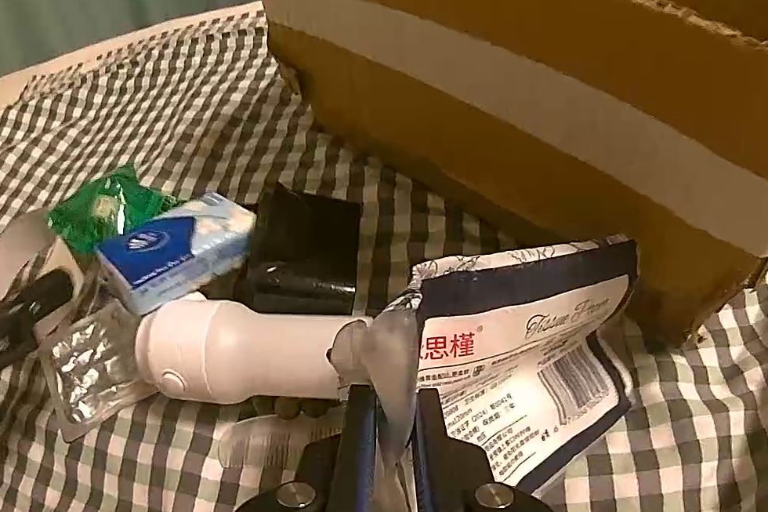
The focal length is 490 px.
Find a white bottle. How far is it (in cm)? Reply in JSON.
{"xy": [203, 350], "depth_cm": 17.3}
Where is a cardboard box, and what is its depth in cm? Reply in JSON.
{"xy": [586, 56], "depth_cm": 12.7}
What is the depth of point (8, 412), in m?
0.21
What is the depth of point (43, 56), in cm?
87.9
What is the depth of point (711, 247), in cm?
13.9
